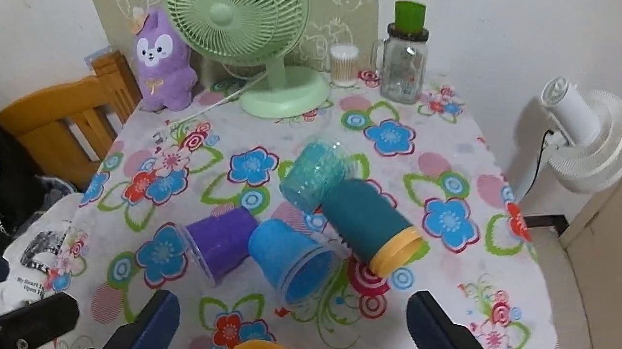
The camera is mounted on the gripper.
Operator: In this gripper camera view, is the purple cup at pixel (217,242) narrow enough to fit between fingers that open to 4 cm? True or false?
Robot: False
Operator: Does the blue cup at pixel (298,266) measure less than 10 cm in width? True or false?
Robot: True
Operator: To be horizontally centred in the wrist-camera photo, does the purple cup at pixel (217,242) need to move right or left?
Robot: Right
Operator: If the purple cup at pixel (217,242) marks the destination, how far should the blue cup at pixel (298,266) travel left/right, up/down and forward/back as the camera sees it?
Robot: 8.1 cm to the left, 1.6 cm up, 3.8 cm forward
